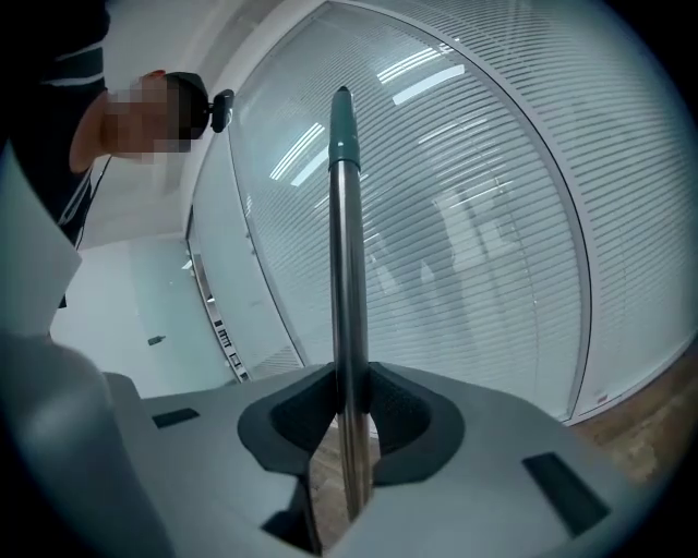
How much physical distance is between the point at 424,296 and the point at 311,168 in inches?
21.86

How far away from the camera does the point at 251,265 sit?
0.798 m

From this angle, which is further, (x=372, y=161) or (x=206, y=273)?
(x=206, y=273)

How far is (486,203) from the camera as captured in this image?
29.9cm

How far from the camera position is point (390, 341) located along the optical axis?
0.504 m

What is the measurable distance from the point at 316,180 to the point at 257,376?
1.535m

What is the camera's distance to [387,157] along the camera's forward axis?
38.1 cm

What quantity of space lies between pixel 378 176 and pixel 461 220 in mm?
246

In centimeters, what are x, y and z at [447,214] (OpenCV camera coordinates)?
(23.3, -15.5, 35.1)

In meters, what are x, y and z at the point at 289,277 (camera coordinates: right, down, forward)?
(-0.259, -0.004, 0.668)

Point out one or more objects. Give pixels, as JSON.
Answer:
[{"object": "metal handle", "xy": [346, 282]}]

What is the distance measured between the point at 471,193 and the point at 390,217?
0.210 m

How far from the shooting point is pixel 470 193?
31.2 centimetres

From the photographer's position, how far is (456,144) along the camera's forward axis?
292 millimetres

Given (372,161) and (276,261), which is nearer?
(372,161)

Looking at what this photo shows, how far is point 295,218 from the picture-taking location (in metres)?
0.585

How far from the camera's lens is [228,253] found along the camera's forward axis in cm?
93.6

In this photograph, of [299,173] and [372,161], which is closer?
[372,161]
